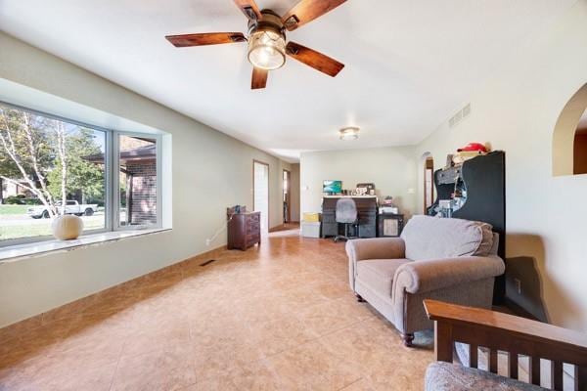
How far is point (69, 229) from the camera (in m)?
2.344
